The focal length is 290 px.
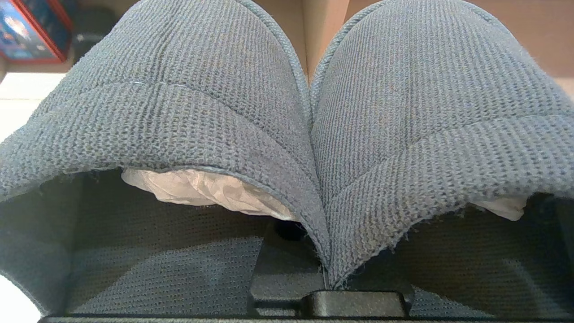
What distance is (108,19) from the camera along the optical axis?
2.453 ft

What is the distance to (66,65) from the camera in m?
0.726

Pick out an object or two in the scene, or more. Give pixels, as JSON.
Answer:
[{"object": "slippers", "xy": [287, 112]}]
